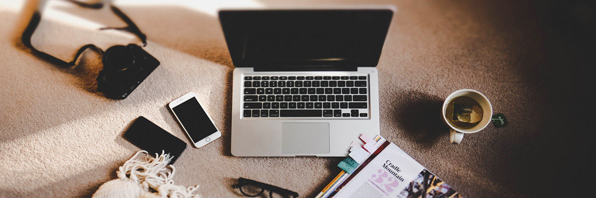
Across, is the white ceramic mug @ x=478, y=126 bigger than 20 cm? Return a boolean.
False

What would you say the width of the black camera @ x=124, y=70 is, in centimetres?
Approx. 13.4 cm

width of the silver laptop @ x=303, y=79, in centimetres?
Approx. 34.7 cm

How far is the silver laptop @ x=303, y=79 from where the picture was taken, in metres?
Approx. 0.799 m

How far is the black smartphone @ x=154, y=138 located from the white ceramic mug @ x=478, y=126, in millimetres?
Approx. 669 mm

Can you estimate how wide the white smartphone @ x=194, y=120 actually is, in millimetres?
Approx. 63 mm

